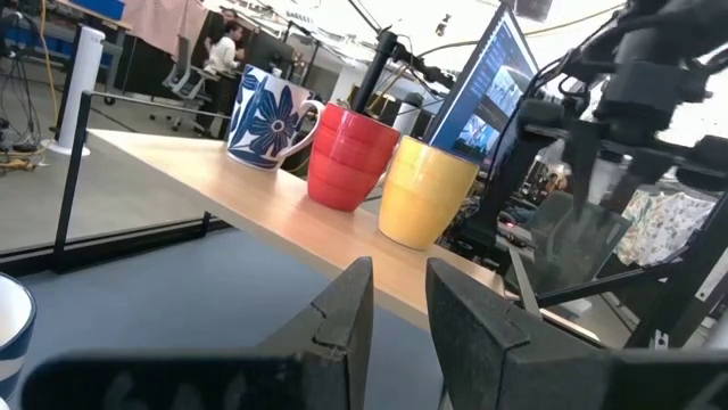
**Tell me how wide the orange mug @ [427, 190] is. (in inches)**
Around 3.2 in across.

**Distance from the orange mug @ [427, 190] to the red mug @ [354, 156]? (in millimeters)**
It comes to 86 mm.

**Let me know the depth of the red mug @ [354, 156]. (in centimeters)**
About 38.7 cm.

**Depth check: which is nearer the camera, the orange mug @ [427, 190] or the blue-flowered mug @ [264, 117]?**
The orange mug, it seems.

